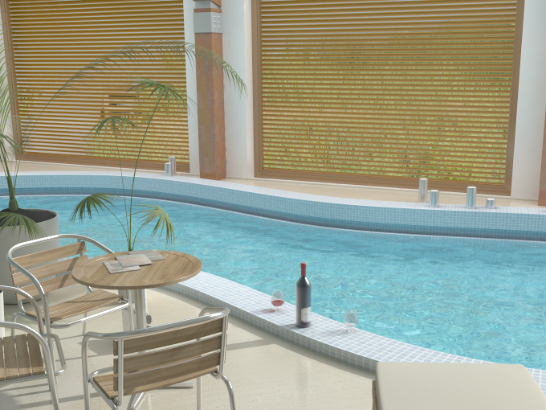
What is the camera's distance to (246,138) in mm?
10993

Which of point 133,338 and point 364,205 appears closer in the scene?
point 133,338

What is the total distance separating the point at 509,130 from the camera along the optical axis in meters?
9.46

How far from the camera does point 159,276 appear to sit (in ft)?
12.3

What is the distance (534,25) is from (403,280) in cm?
411

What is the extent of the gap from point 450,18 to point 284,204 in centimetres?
345

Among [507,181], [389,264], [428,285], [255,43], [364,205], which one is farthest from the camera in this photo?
[255,43]

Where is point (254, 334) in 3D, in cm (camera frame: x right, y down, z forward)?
(-12, 89, 483)

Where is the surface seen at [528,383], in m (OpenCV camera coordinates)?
(1.12, 0.78, 3.06)

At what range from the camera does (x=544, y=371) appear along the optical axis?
4.00 meters

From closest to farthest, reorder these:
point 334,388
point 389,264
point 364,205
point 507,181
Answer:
point 334,388 → point 389,264 → point 364,205 → point 507,181

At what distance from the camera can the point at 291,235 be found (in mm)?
8614

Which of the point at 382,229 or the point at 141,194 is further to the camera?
the point at 141,194

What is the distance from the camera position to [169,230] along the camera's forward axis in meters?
5.25

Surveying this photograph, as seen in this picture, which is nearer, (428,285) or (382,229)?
(428,285)

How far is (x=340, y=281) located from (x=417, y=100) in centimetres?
427

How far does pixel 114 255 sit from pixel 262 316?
49.5 inches

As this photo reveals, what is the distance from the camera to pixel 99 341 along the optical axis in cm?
476

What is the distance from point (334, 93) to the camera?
1072cm

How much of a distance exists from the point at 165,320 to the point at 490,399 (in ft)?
9.12

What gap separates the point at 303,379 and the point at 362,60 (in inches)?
281

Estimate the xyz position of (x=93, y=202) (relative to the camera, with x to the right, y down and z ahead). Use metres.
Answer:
(-1.33, -0.02, 5.33)

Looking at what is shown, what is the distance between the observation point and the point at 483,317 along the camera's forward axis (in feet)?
19.0
